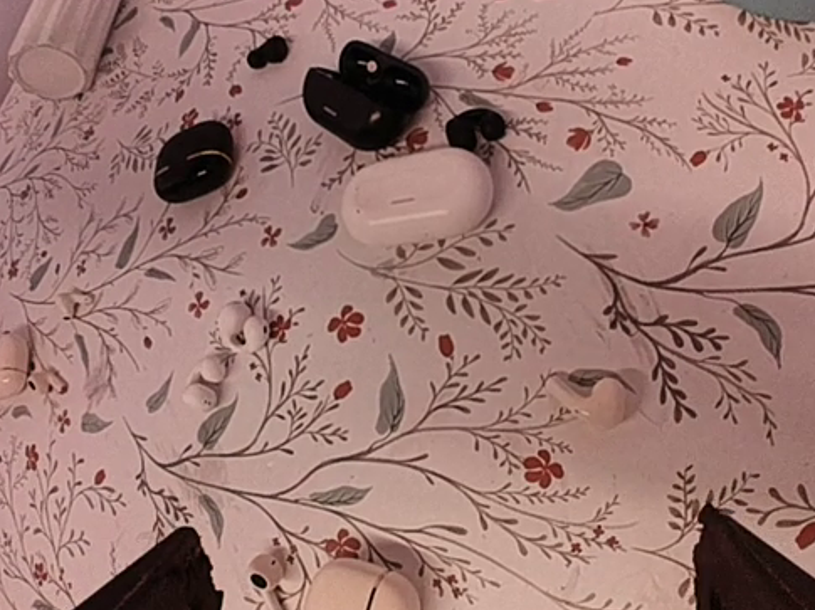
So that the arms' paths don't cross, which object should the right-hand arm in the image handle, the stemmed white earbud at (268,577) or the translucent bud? the translucent bud
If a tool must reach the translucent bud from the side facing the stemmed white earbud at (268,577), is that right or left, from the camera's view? left
